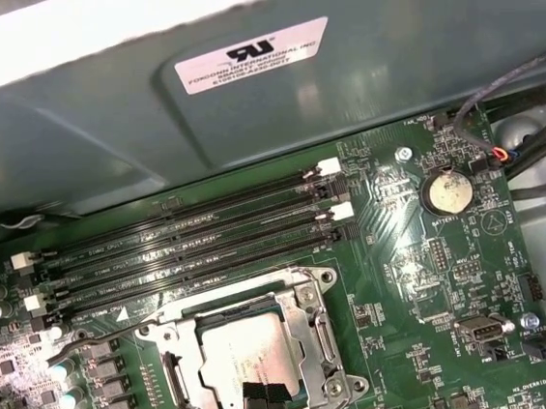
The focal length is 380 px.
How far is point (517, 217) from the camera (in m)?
0.183
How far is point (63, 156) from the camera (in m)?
0.106
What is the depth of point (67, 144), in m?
0.097
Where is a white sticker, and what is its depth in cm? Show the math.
Position in the image: (268, 52)
Edge pixels: (180, 79), (321, 35)
Size in pixels = sqrt((321 - 180)^2 + (79 - 35)^2) = 148 px
Physical size: about 3.0 cm
Distance from the camera = focal length * physical size / size in pixels = 380 * 3.0 / 148 = 7.7 cm
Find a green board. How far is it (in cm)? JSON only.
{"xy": [417, 270], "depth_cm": 18.5}
